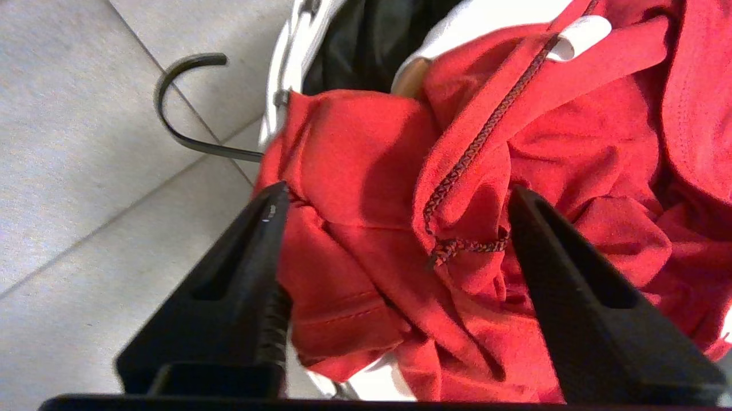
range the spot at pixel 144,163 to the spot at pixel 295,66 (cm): 35.4
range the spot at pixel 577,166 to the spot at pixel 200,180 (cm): 42.4
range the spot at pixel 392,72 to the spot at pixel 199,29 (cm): 35.3
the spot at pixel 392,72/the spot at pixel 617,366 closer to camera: spot at pixel 617,366
